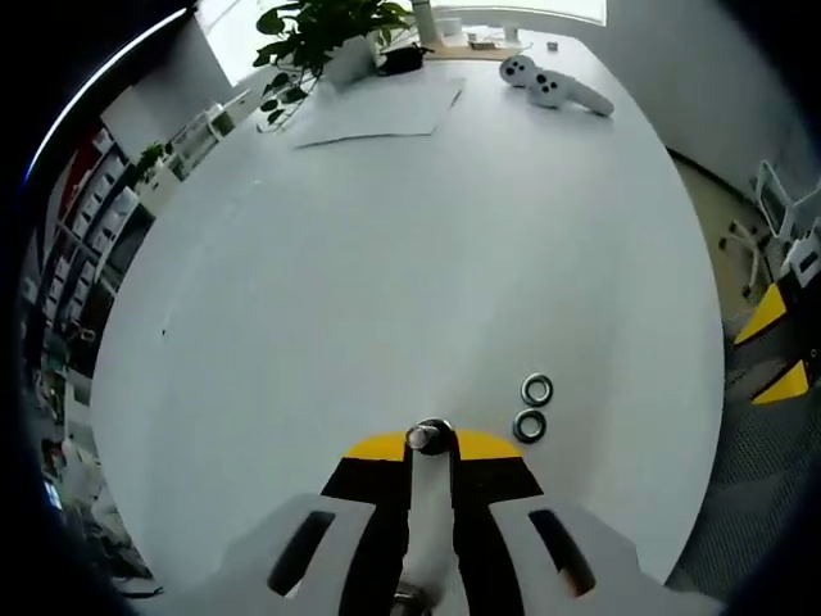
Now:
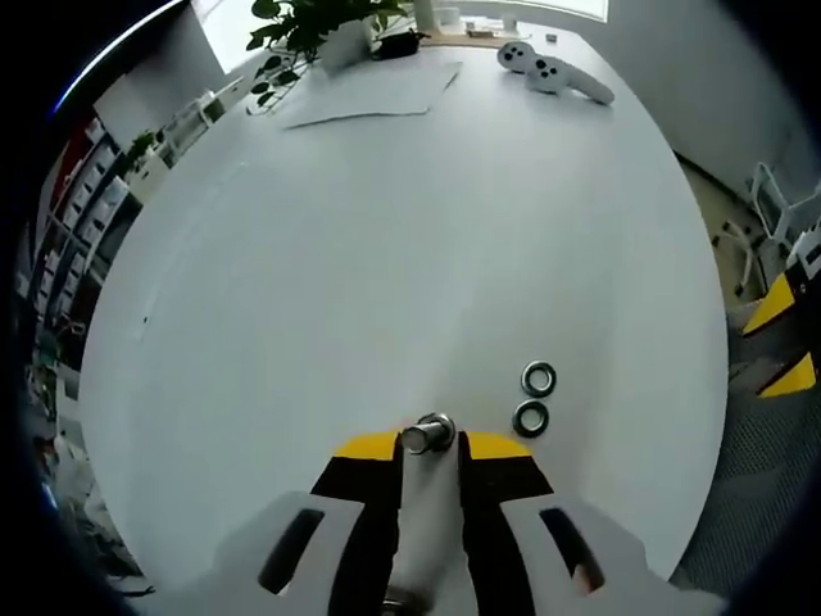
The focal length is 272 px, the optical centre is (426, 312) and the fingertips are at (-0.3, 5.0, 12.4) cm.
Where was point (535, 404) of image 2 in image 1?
[534, 413]
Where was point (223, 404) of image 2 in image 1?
[242, 412]
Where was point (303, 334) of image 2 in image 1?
[320, 346]
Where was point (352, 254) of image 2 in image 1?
[365, 272]
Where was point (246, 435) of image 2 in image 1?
[263, 441]
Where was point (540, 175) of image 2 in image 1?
[542, 192]
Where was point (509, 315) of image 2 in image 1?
[512, 329]
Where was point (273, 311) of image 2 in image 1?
[291, 325]
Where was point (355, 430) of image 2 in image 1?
[368, 432]
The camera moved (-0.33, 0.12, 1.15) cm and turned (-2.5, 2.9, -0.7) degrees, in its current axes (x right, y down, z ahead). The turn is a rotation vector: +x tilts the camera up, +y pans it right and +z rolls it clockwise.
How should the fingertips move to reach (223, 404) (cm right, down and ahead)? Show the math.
Match in image 1: (242, 412)
Lens distortion: too large to triangulate
Depth by eye: about 15.1 cm
Right of the camera: about -14.9 cm
Down from the camera: about 6.8 cm
Offset = (right, down, depth) - fingertips = (-14.9, 6.8, 15.1) - (-0.3, 5.0, 12.4) = (-14.6, 1.8, 2.7) cm
Between the fingers? no
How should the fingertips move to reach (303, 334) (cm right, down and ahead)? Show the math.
Match in image 1: (320, 346)
Lens distortion: small
With the camera's turn undone = (320, 346) rotated by (2.5, -2.9, 0.7) degrees = (304, 333)
Parallax in x = 304 - 303 = 1 px, too small to triangulate
Depth by eye: about 16.2 cm
Right of the camera: about -7.9 cm
Down from the camera: about 1.4 cm
Offset = (right, down, depth) - fingertips = (-7.9, 1.4, 16.2) - (-0.3, 5.0, 12.4) = (-7.6, -3.6, 3.8) cm
Between the fingers? no
